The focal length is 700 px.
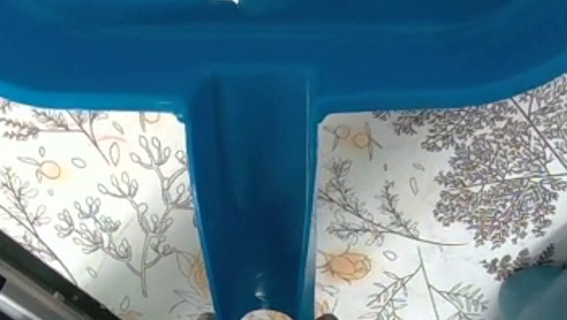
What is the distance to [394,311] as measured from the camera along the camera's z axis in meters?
0.349

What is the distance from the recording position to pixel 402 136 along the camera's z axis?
30.1 cm

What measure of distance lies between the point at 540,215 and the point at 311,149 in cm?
23.7

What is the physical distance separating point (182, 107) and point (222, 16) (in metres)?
0.022

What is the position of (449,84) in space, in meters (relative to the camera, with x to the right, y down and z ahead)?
(0.025, -0.011, 0.106)

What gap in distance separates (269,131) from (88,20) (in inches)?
1.51

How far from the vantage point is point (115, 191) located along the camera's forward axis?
317mm

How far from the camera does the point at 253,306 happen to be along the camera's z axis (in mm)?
122

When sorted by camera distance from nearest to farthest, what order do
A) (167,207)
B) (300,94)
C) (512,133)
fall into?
(300,94) < (512,133) < (167,207)

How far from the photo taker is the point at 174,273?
340 mm

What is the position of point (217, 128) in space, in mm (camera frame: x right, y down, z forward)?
(-10, -5, 112)

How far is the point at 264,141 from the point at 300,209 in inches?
0.51

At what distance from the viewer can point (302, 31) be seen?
0.395 feet

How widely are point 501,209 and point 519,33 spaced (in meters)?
0.219

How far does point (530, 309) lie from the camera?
306mm

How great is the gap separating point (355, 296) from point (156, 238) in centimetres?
10.2

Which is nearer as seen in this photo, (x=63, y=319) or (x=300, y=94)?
(x=300, y=94)

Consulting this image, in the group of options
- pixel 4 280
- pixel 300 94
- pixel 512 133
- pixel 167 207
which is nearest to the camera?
pixel 300 94

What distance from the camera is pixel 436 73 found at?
0.109 meters

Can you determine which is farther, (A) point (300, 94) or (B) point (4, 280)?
(B) point (4, 280)

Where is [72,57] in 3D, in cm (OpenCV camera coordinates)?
(-3.4, -1.6, 11.5)

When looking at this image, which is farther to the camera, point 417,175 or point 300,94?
point 417,175

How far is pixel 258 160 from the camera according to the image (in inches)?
4.48
